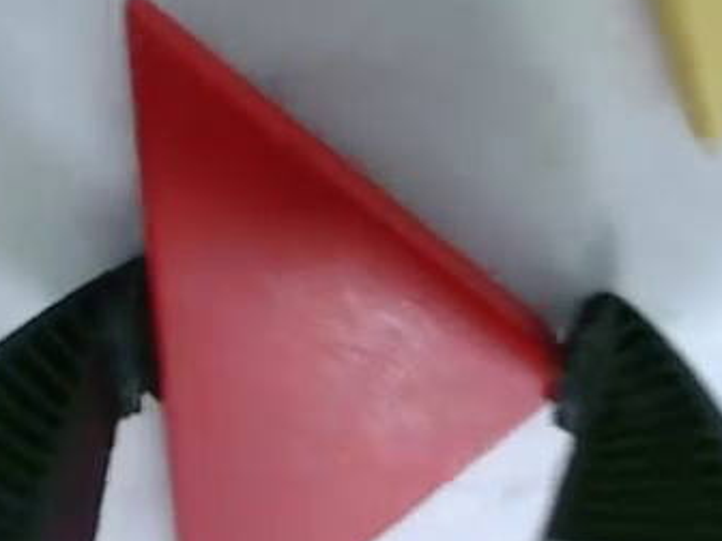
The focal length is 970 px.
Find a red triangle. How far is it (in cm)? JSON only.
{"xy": [344, 361], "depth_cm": 12.5}
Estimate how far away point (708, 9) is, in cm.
11.1
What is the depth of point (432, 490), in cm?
13.3
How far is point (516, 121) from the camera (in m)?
0.121
